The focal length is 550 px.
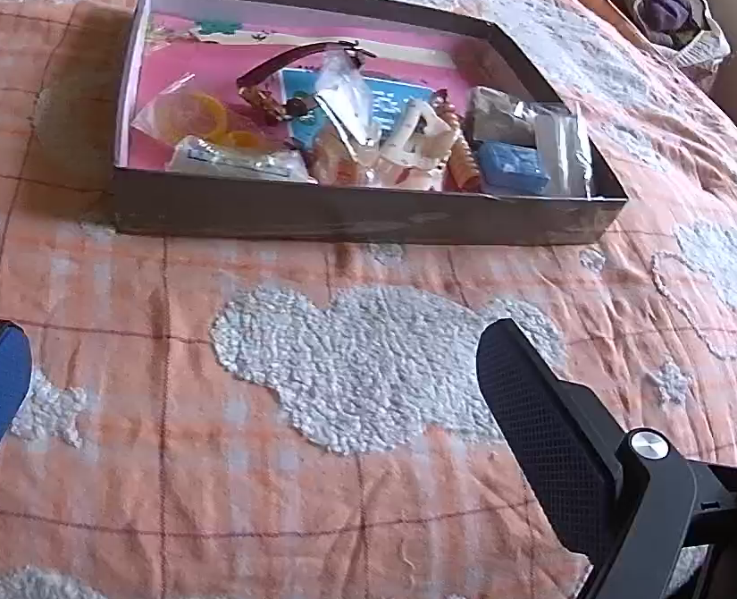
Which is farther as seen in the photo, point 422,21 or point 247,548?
point 422,21

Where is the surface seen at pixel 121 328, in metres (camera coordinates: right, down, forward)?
(-0.100, 0.015, 0.212)

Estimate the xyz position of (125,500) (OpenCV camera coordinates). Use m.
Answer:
(-0.083, 0.078, 0.180)

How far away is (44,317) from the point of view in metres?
0.200

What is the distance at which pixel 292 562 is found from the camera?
0.192 meters

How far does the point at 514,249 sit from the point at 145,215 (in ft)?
0.684

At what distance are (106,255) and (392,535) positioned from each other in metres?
0.173

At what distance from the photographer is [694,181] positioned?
0.466 meters

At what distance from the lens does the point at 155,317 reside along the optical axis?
0.724 ft

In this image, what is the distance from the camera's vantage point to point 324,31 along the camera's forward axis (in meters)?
0.396

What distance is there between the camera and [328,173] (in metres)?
0.280

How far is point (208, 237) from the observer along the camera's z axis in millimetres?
252

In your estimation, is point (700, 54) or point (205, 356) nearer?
point (205, 356)

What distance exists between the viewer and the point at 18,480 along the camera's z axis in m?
0.166

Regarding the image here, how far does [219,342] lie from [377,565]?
4.50 inches

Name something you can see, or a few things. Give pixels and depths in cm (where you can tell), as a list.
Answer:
- small blue box (515,167): 32.2 cm
- clear plastic packet (560,145)
- clear bag (194,120)
- brown strap (268,67): 28.9 cm
- shallow dark box (368,225): 27.2 cm
- orange checked blanket (163,413): 20.2 cm

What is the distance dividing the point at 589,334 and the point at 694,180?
28.3cm

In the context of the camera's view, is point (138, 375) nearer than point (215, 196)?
Yes
